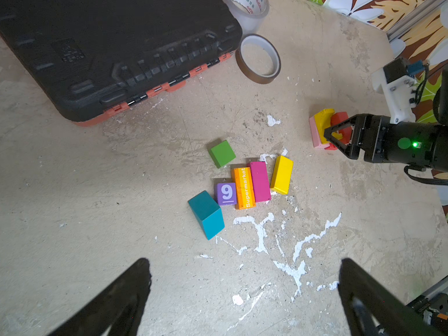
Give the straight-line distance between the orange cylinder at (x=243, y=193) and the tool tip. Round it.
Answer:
The orange cylinder at (x=243, y=193) is 0.20 metres away.
